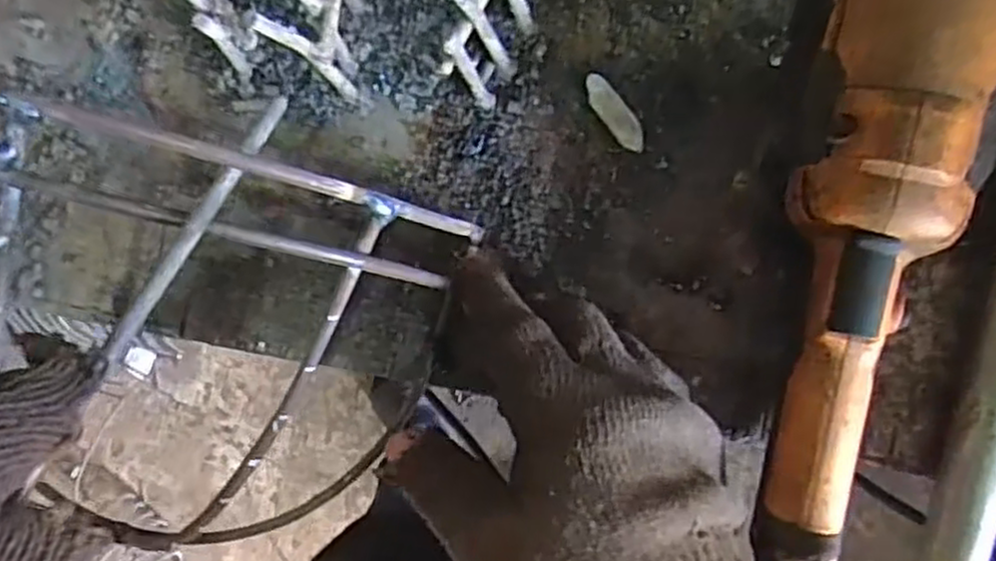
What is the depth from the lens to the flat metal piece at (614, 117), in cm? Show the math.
Edge pixels: (586, 76), (642, 150)
True span across the view ≈ 4.0 cm
Span in pixels = √((642 - 586)² + (150 - 76)²) = 93 px
Focal length ≈ 750 px
Distance from the camera = focal length × true span / span in pixels = 750 × 4.0 / 93 = 32.3 cm
